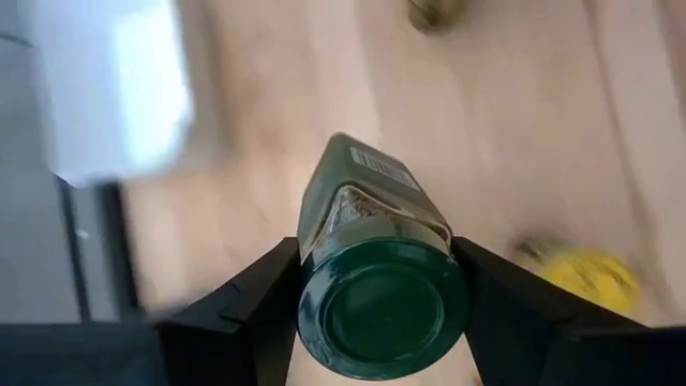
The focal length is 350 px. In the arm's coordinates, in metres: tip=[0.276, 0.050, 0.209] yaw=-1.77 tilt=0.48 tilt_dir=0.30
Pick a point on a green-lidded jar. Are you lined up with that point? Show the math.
Green-lidded jar: pixel (384, 309)
Spot straight below the gripper: (377, 257)
Offset right in the image ≈ 0.006 m
Offset up in the image ≈ -0.009 m
Image right, in the arm's axes = (cos(yaw), sin(yaw)) = (cos(-1.77), sin(-1.77)) = (-0.198, -0.980)
Image up, in the arm's axes = (-sin(yaw), cos(yaw)) = (0.980, -0.198)
Move = offset right · image right + offset up · image up = 0.006 · (-0.198, -0.980) + (-0.009) · (0.980, -0.198) = (-0.010, -0.004) m
Target = tip + move = (0.276, 0.050) + (-0.010, -0.004) = (0.266, 0.046) m
Distance to move = √((-0.010)² + (-0.004)²) = 0.011 m
Lined up (within 0.02 m)? 0.011 < 0.02, so yes
